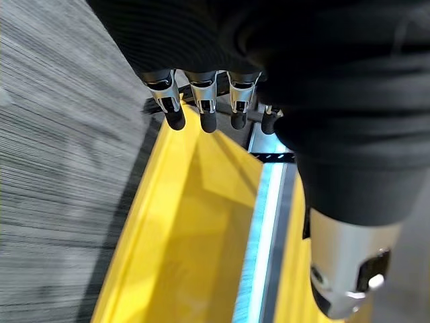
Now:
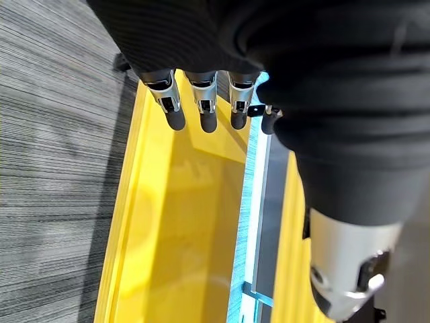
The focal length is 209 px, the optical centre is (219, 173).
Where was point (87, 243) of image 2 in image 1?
[87, 272]
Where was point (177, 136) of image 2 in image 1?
[191, 175]
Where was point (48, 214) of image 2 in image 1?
[58, 238]
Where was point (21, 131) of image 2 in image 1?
[51, 158]
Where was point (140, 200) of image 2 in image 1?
[146, 234]
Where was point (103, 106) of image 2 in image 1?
[127, 142]
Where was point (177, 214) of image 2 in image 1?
[180, 252]
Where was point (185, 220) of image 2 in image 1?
[187, 259]
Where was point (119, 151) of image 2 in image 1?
[134, 183]
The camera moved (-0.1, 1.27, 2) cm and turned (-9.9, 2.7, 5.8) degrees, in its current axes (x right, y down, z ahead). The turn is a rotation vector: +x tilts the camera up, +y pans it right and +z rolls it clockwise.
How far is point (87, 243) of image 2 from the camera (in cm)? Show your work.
Same point in image 1: (87, 272)
Lens distortion: small
Corrected for the turn = (87, 272) rotated by (9.9, -2.7, -5.8) degrees = (91, 245)
Shift in x = 91 − 87 = 4 px, too small to triangulate
Depth ≈ 55.5 cm
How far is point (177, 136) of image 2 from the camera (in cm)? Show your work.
Same point in image 1: (191, 175)
Lens distortion: small
Corrected for the turn = (191, 175) rotated by (9.9, -2.7, -5.8) degrees = (179, 142)
Shift in y = 142 − 136 = 6 px, too small to triangulate
Depth ≈ 57.7 cm
